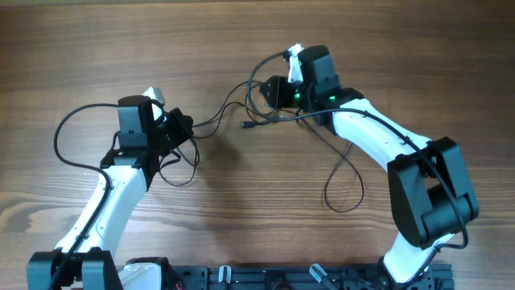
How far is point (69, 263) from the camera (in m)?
0.45
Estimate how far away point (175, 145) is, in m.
0.77
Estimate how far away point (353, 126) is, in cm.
58.7
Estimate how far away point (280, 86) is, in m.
0.77
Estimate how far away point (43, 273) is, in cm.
41.6
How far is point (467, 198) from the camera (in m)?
0.47
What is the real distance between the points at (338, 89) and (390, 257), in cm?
31.9
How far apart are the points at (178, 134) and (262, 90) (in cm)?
22.5
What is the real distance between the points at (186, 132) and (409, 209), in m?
0.46
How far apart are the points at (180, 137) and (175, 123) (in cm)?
3.1
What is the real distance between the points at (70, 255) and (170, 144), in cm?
33.4
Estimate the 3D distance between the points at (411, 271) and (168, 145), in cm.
49.9
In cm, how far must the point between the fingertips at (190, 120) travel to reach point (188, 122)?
1.8
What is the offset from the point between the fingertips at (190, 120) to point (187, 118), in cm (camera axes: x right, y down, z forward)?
-0.4, -0.2, -1.8
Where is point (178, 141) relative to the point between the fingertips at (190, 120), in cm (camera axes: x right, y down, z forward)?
-0.9, 5.0, -8.9
